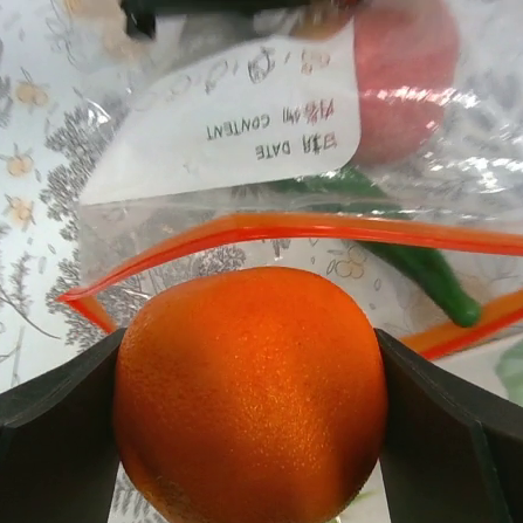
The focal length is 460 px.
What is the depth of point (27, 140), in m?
0.264
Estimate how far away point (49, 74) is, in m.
0.272
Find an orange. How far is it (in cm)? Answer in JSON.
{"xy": [249, 417], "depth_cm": 9.3}
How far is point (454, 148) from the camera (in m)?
0.230
